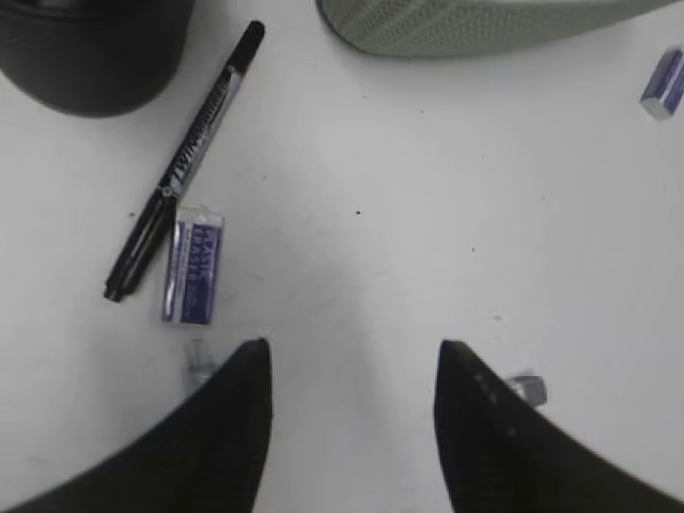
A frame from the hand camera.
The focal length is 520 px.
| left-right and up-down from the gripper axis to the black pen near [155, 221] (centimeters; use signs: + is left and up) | 8, 0 |
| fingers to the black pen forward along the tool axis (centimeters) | 11 |
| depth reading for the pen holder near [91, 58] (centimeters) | 16 |
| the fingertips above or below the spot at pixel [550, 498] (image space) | above |
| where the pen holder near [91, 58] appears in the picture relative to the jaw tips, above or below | above |
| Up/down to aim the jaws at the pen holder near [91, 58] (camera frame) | up |
